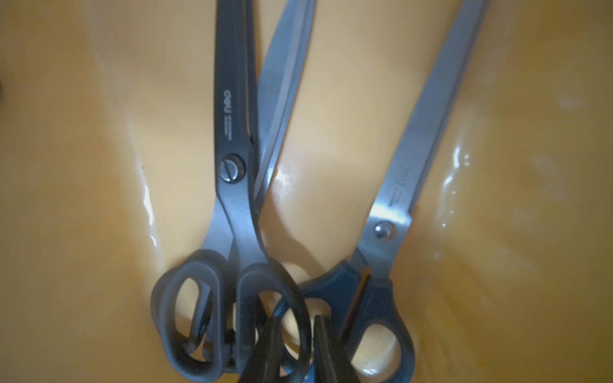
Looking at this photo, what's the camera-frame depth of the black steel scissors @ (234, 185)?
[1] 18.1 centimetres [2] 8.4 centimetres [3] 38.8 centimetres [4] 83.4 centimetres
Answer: [2] 8.4 centimetres
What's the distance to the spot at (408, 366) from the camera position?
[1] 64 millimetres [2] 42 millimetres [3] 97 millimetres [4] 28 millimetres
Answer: [3] 97 millimetres
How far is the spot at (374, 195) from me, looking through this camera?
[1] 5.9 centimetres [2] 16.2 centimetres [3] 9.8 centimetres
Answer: [3] 9.8 centimetres
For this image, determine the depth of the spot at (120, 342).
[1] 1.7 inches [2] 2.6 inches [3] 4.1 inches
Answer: [3] 4.1 inches
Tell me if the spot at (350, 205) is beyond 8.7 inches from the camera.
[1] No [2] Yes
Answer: [1] No
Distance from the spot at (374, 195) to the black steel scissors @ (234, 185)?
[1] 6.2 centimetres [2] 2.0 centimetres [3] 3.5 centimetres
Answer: [1] 6.2 centimetres
